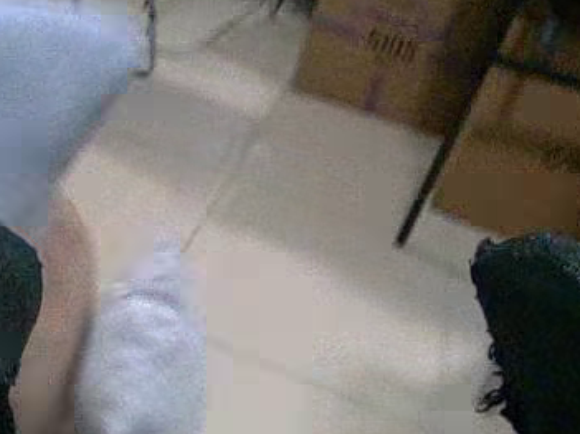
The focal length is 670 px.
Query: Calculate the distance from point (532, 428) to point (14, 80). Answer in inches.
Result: ~9.6 inches
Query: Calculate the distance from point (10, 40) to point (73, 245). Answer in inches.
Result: ~21.7 inches
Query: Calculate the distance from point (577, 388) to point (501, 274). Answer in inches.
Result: ~0.7 inches
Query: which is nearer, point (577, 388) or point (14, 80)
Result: point (577, 388)
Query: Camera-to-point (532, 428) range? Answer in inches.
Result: ~3.6 inches
